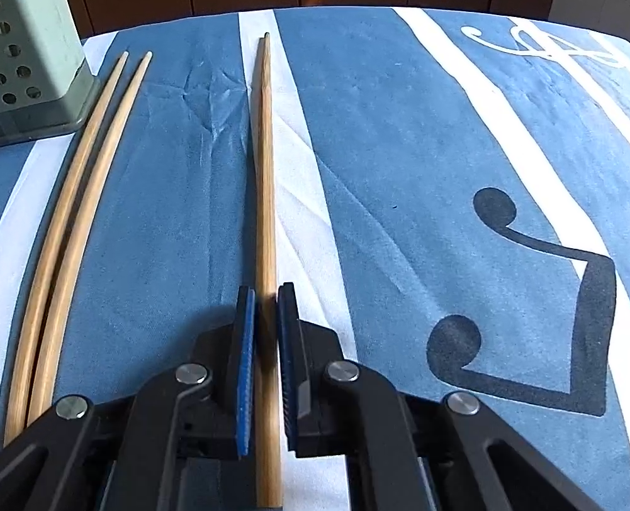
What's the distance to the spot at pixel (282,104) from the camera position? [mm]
Approx. 194 mm
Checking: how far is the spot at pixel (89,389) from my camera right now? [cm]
Approx. 11.1 cm
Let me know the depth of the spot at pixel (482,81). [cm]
Approx. 22.0 cm
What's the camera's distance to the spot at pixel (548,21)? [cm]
Approx. 129.7 cm
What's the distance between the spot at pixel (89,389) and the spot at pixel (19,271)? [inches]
Approx. 2.6 in
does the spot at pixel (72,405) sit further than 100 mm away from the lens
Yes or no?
No
